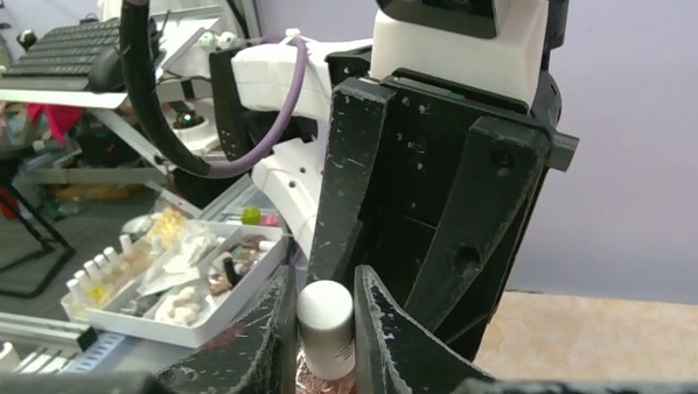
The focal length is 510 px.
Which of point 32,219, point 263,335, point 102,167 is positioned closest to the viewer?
point 263,335

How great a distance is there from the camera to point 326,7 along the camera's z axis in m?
0.661

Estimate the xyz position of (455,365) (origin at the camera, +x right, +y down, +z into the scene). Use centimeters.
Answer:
(1.7, 2.7, 7.9)

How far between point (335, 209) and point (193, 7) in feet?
2.101

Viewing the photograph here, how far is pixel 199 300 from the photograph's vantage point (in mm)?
733

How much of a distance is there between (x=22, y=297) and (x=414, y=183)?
2.771m

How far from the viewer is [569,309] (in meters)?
0.637

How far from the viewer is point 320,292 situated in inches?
5.25

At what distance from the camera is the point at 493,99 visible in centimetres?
17.0

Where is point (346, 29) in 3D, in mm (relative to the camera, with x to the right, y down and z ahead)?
(-4, -219, 665)

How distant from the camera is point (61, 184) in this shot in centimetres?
341.4

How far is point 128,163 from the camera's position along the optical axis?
3.108 m

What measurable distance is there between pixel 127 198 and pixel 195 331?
2946 millimetres

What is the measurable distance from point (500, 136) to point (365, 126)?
45 millimetres

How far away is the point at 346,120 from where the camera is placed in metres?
0.174

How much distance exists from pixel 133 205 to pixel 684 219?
3.146 meters

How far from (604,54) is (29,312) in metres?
2.528

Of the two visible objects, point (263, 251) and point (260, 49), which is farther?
point (263, 251)

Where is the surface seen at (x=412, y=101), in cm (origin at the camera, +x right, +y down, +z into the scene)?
(2.1, -3.2, 17.2)

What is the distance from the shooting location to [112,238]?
110.85 inches

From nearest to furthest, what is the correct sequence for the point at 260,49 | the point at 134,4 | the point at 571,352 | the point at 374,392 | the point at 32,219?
the point at 374,392, the point at 134,4, the point at 260,49, the point at 571,352, the point at 32,219

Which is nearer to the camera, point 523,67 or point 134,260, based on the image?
point 523,67

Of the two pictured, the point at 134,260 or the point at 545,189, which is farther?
the point at 134,260
